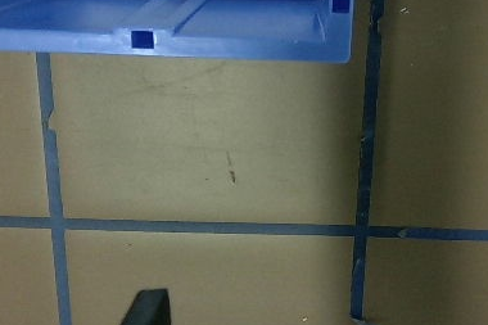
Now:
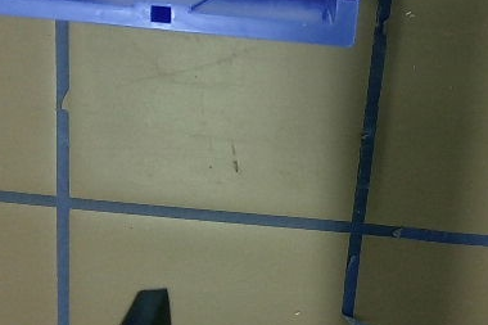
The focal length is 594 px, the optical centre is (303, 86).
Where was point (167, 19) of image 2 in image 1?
[149, 45]
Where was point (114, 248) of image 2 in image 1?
[114, 266]
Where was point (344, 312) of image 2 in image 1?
[353, 315]
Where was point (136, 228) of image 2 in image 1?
[134, 244]
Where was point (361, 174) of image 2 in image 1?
[362, 176]
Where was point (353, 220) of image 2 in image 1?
[357, 223]
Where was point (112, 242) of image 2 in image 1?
[110, 259]
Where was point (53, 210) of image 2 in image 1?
[47, 231]
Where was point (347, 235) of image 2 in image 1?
[351, 239]
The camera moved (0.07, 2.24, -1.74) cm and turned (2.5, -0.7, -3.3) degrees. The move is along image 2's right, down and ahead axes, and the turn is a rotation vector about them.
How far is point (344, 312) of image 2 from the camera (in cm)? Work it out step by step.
In image 1: (353, 315)
Lens distortion: small
Without the rotation = (353, 315) rotated by (-2.5, 0.7, 3.3) degrees = (347, 348)
Shift in y = 348 - 312 = 36 px
Pixels from centre = 348 - 86 = 262 px
Depth = (focal length * move down - pixels from centre * move ahead) / shift = (594 * 2.24 - 262 * (-1.74)) / 36 = (1330.56 - (-455.88)) / 36 = 1786.44 / 36 = 49.6 cm
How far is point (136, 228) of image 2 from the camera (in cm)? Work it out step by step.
In image 1: (134, 244)
Lens distortion: small
Without the rotation = (134, 244) rotated by (-2.5, 0.7, 3.3) degrees = (130, 262)
Shift in y = 262 - 228 = 34 px
Pixels from centre = 262 - 86 = 176 px
Depth = (focal length * move down - pixels from centre * move ahead) / shift = (594 * 2.24 - 176 * (-1.74)) / 34 = (1330.56 - (-306.24)) / 34 = 1636.8 / 34 = 48.1 cm
